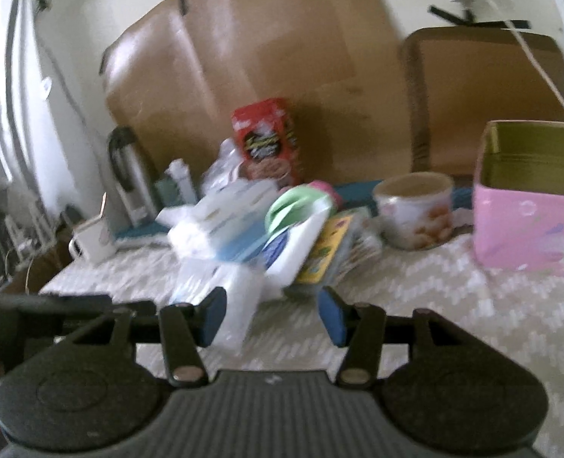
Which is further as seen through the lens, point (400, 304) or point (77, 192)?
point (77, 192)

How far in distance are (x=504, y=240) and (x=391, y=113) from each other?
36.2cm

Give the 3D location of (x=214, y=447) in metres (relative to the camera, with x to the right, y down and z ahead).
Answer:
(-0.011, 0.037, 0.036)

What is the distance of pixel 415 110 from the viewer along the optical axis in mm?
436

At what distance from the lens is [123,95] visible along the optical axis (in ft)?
2.075

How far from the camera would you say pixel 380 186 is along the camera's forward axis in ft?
0.957

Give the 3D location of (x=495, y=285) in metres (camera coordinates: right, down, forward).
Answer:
(0.170, 0.045, 0.175)

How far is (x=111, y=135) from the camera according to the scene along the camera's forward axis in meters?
0.585

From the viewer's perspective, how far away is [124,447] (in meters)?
0.032

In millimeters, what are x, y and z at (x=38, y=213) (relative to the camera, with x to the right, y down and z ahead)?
(-780, -50, 656)

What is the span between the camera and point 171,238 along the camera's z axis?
13.97 inches

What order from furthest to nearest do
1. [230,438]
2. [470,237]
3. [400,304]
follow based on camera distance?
[470,237] → [400,304] → [230,438]

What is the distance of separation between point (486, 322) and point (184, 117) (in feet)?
2.262

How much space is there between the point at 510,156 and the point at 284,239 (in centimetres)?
40.7

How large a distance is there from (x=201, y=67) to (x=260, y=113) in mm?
239

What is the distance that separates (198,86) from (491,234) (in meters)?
0.620

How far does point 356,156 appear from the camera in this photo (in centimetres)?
52.7

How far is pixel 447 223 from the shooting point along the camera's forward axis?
24.1 centimetres

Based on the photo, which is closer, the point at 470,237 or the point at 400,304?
the point at 400,304

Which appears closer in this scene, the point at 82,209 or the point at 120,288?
the point at 120,288

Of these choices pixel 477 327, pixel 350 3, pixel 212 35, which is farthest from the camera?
pixel 212 35

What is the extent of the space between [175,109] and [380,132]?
47.5 centimetres

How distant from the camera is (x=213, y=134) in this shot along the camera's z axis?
2.026 ft
